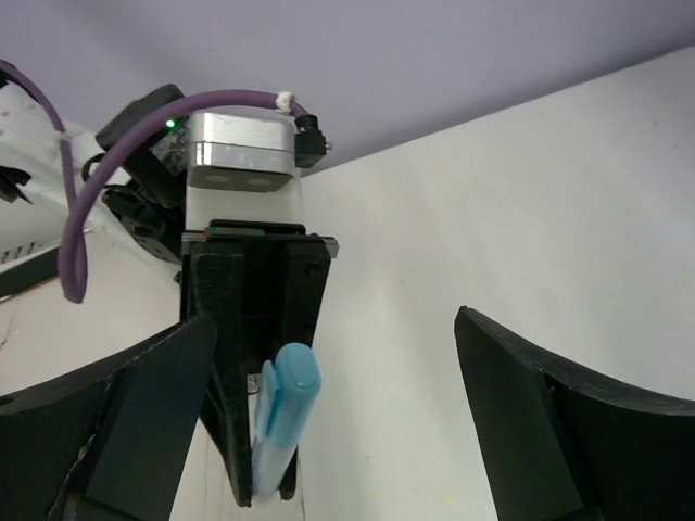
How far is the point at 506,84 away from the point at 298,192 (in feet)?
1.891

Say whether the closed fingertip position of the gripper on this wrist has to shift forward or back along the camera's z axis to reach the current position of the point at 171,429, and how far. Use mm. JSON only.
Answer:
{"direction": "back", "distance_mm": 38}

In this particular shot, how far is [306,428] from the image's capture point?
0.482 metres

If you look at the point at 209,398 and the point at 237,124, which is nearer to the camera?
the point at 237,124

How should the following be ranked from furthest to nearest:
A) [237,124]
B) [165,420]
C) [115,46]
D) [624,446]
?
[115,46], [237,124], [165,420], [624,446]

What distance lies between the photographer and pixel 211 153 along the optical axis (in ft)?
0.579

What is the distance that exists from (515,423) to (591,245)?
490 millimetres

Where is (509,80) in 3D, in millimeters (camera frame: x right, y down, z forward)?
(252, -287, 670)

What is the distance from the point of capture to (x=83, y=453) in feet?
0.248

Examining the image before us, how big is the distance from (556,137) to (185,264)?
1.947ft

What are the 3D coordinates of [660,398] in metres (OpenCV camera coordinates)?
(0.054, 0.023, 0.073)

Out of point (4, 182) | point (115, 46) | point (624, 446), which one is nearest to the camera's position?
point (624, 446)

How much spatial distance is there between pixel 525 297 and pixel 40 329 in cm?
74.4

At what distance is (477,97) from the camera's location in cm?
68.4

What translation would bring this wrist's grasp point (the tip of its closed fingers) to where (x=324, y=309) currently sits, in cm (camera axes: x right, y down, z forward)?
(-2.8, 4.2, 41.6)

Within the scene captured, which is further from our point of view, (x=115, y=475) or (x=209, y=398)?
(x=209, y=398)

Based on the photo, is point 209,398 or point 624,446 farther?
point 209,398

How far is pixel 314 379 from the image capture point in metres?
0.153

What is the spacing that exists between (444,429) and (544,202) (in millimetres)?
323

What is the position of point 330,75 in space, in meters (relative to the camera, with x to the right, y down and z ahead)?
(-0.028, -0.277, 0.629)

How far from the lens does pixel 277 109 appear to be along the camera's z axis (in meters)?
0.187

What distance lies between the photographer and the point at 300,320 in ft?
0.725

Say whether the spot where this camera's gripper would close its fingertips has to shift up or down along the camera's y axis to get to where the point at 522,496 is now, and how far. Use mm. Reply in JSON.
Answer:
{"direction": "down", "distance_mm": 32}

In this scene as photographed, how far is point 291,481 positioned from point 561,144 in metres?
0.594

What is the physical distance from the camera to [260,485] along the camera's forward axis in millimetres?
201

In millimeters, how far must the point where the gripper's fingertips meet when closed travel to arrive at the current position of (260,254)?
78

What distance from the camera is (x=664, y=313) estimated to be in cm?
44.4
